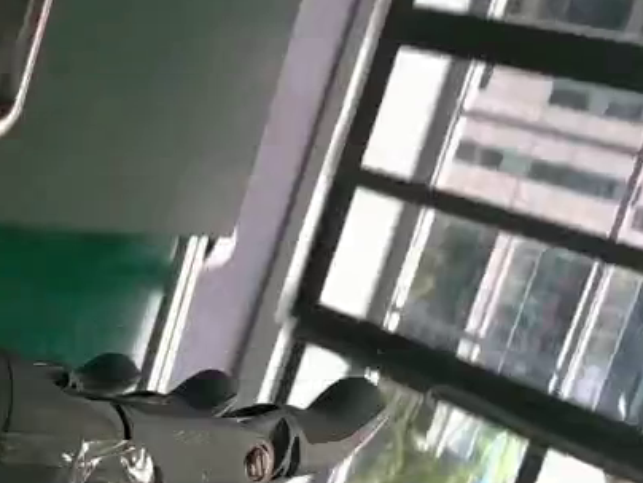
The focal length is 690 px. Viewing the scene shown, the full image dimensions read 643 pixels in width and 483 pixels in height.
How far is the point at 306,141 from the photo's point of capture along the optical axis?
7.424ft

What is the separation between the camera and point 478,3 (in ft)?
8.00

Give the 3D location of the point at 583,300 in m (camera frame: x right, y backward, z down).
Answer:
(0.812, -2.327, 0.185)

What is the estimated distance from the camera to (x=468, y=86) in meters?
2.42

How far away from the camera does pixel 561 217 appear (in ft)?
7.68

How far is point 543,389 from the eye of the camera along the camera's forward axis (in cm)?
236.0

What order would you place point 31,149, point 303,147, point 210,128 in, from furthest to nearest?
point 303,147 > point 210,128 > point 31,149

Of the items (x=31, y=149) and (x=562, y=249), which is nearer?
(x=31, y=149)

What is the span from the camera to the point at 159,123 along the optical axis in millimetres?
523

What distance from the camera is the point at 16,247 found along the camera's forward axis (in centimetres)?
51.4

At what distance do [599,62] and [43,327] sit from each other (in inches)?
82.00

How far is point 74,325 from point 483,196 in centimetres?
198.7

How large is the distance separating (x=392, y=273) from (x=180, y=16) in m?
2.06

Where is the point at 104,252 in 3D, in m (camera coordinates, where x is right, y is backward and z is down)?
(-0.199, -0.611, 0.010)

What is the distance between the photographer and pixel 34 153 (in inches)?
16.29

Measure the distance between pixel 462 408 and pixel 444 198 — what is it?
707 millimetres

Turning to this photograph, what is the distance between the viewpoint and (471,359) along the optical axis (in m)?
2.44

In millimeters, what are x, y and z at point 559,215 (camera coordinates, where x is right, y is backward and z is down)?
(747, -2345, -83)

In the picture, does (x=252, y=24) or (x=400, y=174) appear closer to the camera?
(x=252, y=24)

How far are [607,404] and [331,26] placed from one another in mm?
1457

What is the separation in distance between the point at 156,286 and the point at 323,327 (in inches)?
74.03

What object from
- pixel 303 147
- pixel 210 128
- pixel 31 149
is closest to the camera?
pixel 31 149

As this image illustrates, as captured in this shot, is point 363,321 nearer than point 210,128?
No
